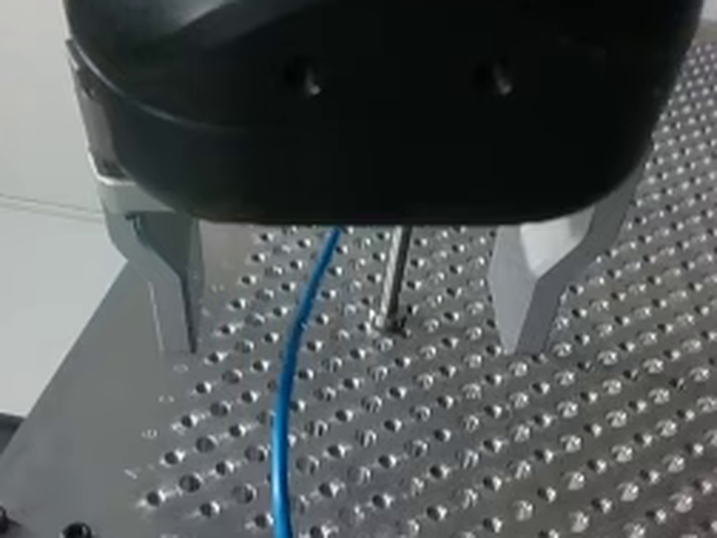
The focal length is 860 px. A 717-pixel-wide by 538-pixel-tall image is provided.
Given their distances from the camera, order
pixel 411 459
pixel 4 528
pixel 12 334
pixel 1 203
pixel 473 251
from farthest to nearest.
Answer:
pixel 1 203 > pixel 12 334 > pixel 473 251 > pixel 411 459 > pixel 4 528

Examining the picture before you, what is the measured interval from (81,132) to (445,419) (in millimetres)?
1304

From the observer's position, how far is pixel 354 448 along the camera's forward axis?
34.2 centimetres

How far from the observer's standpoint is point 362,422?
354 mm

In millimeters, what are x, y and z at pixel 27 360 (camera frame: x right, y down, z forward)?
(-521, 143, 1322)

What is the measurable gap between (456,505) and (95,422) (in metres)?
0.144

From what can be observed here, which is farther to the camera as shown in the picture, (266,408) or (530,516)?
(266,408)

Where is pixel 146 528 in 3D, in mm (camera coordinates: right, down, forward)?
(-74, 91, 298)

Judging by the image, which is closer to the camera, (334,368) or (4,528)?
(4,528)

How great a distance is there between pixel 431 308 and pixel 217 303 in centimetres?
10.3

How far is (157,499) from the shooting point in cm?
31.0

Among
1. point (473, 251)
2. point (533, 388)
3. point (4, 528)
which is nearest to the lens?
point (4, 528)

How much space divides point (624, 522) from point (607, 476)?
21 millimetres

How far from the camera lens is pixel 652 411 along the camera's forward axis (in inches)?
15.03

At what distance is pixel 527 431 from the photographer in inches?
14.34

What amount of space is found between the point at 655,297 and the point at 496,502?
173 millimetres

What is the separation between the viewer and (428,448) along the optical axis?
0.347m

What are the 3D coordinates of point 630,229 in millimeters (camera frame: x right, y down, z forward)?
(152, -22, 504)

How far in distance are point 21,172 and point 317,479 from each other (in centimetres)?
142.2

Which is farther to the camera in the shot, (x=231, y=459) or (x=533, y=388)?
(x=533, y=388)

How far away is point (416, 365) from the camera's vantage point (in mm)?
388

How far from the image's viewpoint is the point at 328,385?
0.370 metres

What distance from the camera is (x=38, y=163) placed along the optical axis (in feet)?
5.143
